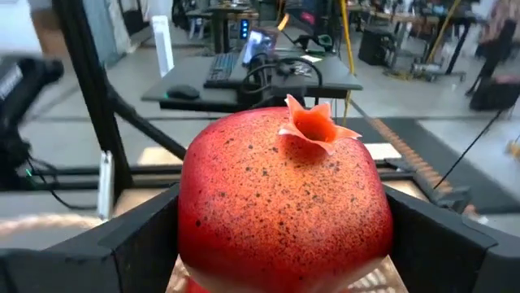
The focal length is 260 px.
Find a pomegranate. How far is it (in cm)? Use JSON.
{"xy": [280, 195], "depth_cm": 7.5}
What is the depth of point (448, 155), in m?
2.33
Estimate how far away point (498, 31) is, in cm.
334.3
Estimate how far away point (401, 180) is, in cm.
68.1
